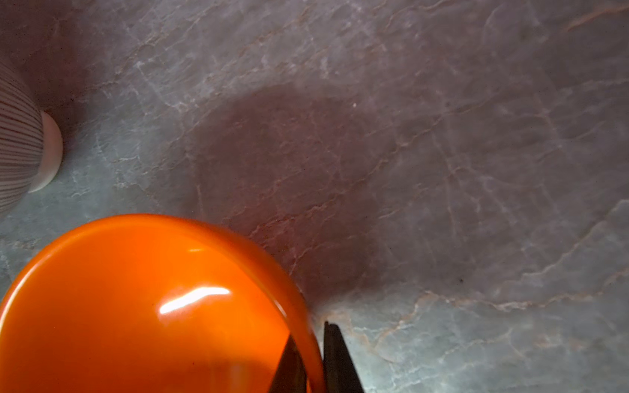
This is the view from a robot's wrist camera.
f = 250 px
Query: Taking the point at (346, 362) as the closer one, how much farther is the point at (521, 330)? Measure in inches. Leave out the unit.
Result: 1.6
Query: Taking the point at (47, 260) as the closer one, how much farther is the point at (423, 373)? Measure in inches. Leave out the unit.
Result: 1.4
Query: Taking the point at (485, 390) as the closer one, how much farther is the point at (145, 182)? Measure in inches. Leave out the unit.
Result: 1.1
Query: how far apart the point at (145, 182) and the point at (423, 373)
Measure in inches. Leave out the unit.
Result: 6.8
